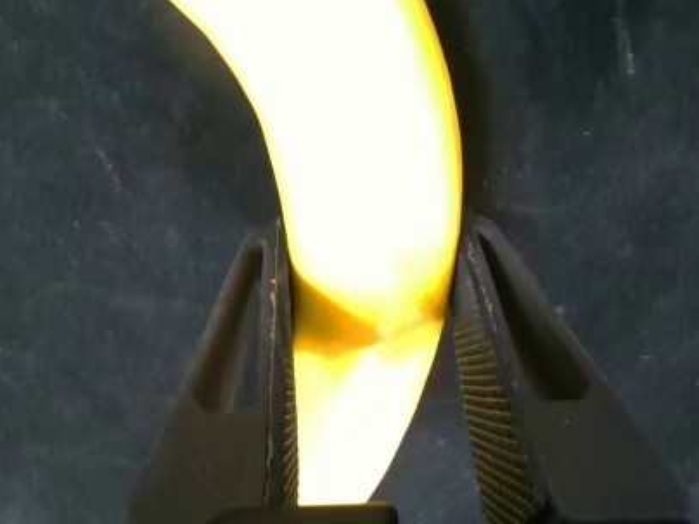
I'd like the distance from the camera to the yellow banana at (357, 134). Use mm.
101mm

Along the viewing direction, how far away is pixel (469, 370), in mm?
104mm

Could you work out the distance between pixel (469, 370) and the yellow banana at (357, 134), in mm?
48mm

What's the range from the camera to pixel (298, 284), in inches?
4.5in

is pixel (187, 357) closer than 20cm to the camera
Yes

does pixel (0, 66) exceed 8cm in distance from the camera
Yes

